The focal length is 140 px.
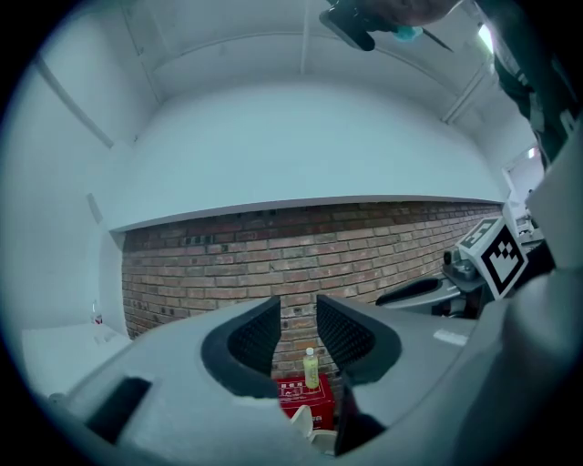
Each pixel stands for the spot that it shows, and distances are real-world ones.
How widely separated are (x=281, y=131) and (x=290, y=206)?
48.0cm

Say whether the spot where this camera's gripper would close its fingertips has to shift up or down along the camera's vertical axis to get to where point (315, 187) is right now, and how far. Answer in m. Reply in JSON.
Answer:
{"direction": "up", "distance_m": 0.253}

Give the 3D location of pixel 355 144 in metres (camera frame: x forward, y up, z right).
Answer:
(0.717, 0.527, 0.374)

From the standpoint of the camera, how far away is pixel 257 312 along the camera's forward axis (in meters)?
0.08

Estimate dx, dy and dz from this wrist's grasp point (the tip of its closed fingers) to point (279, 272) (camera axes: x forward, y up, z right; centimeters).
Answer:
(54.4, -15.5, -8.3)

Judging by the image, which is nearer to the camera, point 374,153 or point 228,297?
point 228,297

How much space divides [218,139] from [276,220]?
2.074ft

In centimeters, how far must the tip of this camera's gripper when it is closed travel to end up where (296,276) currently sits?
56.9

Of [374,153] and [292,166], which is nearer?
[292,166]

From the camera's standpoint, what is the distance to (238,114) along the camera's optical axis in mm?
761

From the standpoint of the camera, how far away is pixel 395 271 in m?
0.67

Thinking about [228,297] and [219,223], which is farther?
[219,223]

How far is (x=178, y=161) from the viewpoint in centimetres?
64.5

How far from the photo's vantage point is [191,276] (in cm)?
62.2

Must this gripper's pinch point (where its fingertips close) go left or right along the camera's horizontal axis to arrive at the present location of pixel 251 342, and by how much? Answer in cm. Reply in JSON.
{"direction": "left", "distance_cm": 3.4}

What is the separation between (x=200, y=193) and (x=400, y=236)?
1153 millimetres

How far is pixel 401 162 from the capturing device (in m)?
0.71

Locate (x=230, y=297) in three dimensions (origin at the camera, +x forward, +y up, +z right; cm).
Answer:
(60.8, -33.5, -32.1)

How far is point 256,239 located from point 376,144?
96.0cm

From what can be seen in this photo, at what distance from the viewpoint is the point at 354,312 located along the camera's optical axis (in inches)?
2.42

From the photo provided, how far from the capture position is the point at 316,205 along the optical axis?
75.7 cm

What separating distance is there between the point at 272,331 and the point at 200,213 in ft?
2.30

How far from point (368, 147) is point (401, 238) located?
60.3 centimetres

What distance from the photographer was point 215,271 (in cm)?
63.8

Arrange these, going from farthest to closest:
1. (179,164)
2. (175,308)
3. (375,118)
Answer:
(375,118)
(179,164)
(175,308)

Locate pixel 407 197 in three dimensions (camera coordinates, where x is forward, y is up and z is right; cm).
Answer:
(68.2, 19.7, 68.6)

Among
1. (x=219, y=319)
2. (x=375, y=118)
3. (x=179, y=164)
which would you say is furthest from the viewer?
(x=375, y=118)
